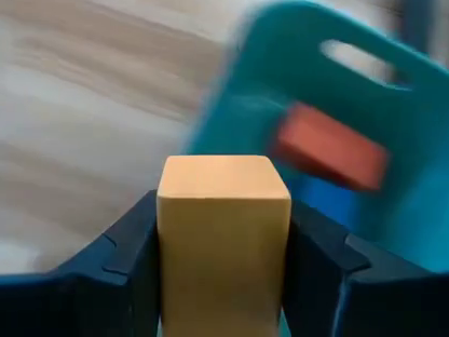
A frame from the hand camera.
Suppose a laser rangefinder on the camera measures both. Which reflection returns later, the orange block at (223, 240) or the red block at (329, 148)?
the red block

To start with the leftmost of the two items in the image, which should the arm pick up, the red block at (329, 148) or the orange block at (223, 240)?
the orange block

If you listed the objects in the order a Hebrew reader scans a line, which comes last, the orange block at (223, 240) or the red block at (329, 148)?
the orange block

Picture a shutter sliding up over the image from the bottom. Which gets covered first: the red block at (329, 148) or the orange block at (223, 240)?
the orange block

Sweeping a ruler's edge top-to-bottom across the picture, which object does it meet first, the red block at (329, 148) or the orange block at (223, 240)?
the red block

